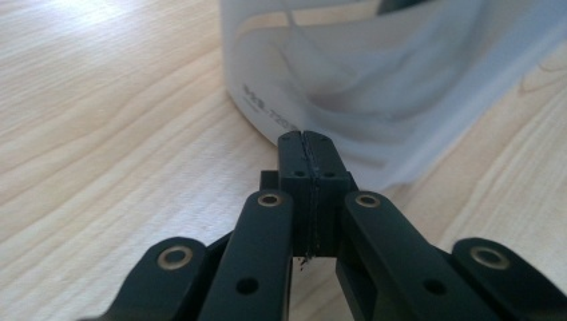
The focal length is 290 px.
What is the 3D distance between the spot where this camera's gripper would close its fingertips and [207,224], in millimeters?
46

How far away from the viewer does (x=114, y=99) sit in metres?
0.13

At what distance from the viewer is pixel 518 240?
0.13 m

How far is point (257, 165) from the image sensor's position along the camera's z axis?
0.421 feet

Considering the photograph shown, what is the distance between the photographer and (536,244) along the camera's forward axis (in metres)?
0.13

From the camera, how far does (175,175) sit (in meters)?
0.12

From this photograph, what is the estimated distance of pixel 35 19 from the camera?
14.9cm

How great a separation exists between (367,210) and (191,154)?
83mm

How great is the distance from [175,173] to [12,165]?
0.209 feet

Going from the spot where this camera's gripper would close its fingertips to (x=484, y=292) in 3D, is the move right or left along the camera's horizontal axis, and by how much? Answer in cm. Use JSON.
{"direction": "right", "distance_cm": 2.7}

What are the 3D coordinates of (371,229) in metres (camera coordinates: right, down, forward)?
(0.020, 0.016, 0.066)

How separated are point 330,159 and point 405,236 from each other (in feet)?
0.11

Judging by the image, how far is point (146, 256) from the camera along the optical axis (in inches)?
2.38

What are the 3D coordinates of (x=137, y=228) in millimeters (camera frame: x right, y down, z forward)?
(-56, 26, 111)

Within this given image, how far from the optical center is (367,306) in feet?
0.22

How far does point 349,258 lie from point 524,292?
0.04 metres

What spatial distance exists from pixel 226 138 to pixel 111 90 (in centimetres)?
6.0

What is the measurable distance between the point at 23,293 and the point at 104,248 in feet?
0.09

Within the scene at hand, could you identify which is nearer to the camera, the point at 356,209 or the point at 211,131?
the point at 356,209

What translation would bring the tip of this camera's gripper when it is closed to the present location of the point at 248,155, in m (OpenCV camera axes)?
(-0.026, -0.004, 0.018)

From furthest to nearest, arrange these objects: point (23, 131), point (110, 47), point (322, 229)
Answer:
point (110, 47), point (23, 131), point (322, 229)

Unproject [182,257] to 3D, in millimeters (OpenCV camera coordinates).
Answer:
(-21, 20, 61)

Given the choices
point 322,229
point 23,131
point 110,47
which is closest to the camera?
point 322,229

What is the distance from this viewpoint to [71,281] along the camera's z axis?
0.331ft

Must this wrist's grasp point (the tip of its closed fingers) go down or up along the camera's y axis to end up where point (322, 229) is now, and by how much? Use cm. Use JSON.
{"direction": "down", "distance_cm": 1.8}

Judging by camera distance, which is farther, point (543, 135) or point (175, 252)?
point (543, 135)
